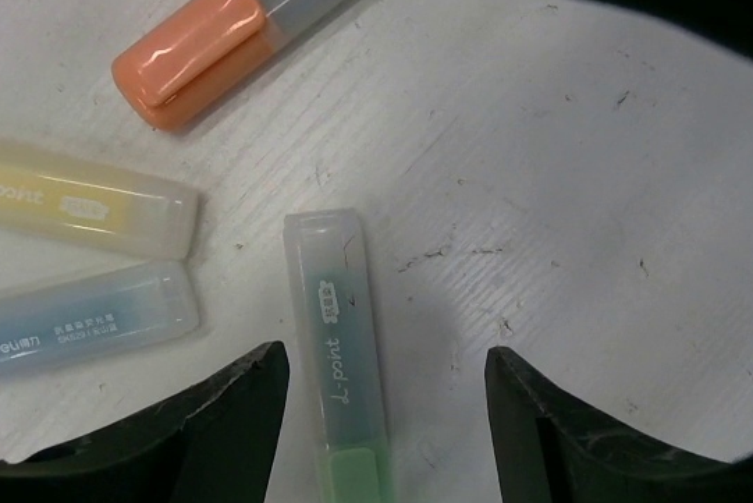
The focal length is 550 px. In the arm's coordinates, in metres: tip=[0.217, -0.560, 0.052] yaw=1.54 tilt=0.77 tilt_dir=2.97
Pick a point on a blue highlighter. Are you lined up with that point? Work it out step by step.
Blue highlighter: at (82, 319)
Spot straight below the gripper: (378, 333)
Gap right in the picture ~ -0.086 m
Gap up in the picture ~ 0.006 m
Picture right, in the arm's axes = (cos(yaw), sin(yaw)) = (cos(1.54), sin(1.54)) = (0.031, 1.000)
Picture up, in the arm's axes = (-sin(yaw), cos(yaw)) = (-1.000, 0.031)
Move = gap right * picture right + gap up * picture up = -0.086 * (0.031, 1.000) + 0.006 * (-1.000, 0.031) = (-0.009, -0.086) m
Target = tip + move = (0.217, -0.560) + (-0.009, -0.086) = (0.208, -0.646) m
Length of the move = sqrt((-0.009)**2 + (-0.086)**2) = 0.086 m
Lined up (within 0.02 m)? 0.086 >= 0.02, so no
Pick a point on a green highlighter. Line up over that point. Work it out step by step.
Green highlighter: at (340, 396)
Spot straight below the gripper: (378, 333)
Gap right in the picture ~ -0.011 m
Gap up in the picture ~ -0.019 m
Picture right, in the arm's axes = (cos(yaw), sin(yaw)) = (cos(1.54), sin(1.54)) = (0.031, 1.000)
Picture up, in the arm's axes = (-sin(yaw), cos(yaw)) = (-1.000, 0.031)
Move = gap right * picture right + gap up * picture up = -0.011 * (0.031, 1.000) + (-0.019) * (-1.000, 0.031) = (0.019, -0.012) m
Target = tip + move = (0.217, -0.560) + (0.019, -0.012) = (0.236, -0.572) m
Length of the move = sqrt(0.019**2 + (-0.012)**2) = 0.022 m
Already lined up (within 0.02 m)? 0.022 >= 0.02, so no
